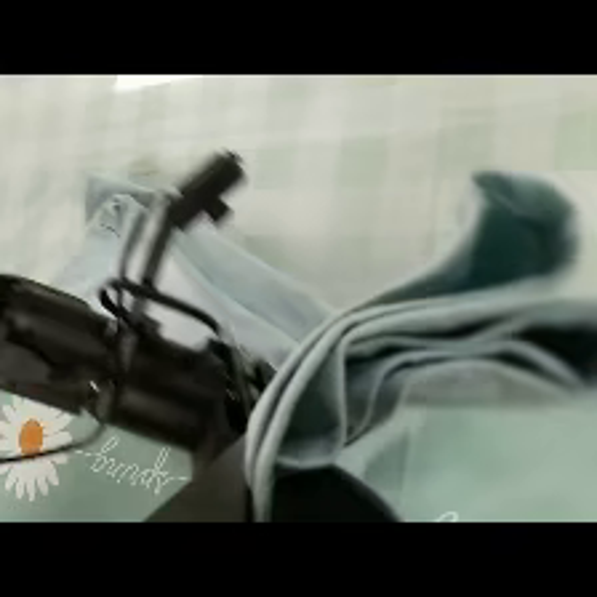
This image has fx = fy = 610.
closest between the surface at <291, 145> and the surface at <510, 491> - the surface at <510, 491>
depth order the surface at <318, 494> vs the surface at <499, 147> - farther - the surface at <499, 147>
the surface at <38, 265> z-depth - 66.7 cm
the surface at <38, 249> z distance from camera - 67.1 cm
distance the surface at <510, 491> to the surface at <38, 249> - 53.0 cm
